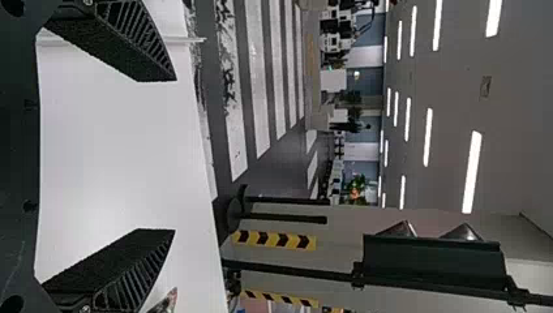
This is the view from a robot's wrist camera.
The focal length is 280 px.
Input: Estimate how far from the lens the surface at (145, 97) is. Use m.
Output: About 0.489 metres from the camera.
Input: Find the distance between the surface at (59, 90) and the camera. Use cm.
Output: 34.4 centimetres or so.
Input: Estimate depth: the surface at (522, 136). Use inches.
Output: Depth: 107.9 inches.
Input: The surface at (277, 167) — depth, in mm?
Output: 4280 millimetres or so.
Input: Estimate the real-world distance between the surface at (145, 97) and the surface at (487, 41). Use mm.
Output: Looks like 4318 millimetres.
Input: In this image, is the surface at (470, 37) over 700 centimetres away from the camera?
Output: nope
